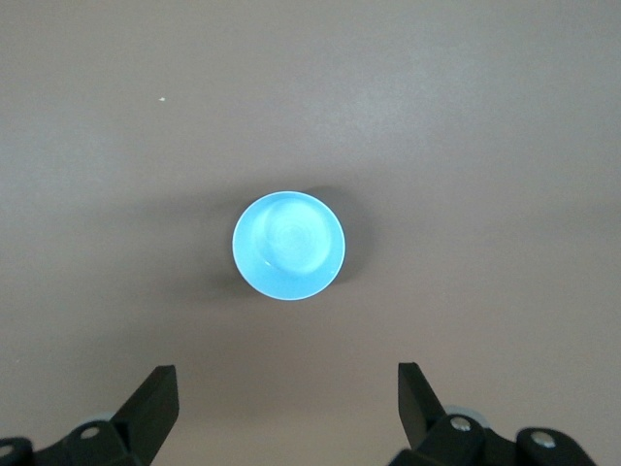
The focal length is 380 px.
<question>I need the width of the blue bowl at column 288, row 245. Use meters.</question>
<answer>0.125 m</answer>
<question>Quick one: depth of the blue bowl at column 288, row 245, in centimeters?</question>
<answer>44.8 cm</answer>
